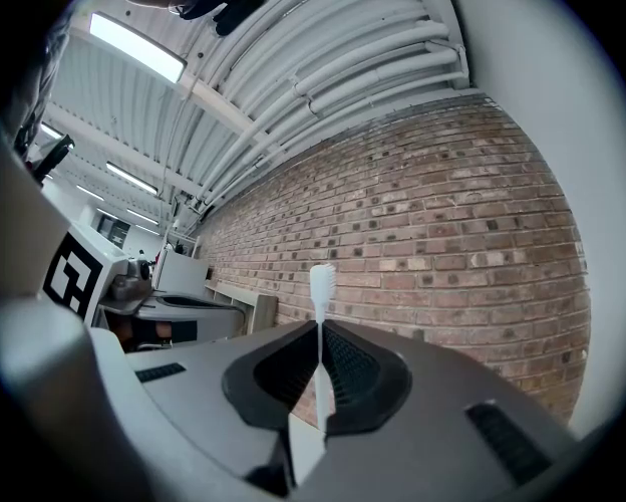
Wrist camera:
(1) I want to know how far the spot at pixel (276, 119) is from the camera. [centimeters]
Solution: About 119cm
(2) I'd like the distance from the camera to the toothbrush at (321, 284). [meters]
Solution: About 0.11m
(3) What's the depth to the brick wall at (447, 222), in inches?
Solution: About 17in
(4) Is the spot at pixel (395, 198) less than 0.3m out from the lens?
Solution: Nope
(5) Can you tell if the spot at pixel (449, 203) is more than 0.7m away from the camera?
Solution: Nope
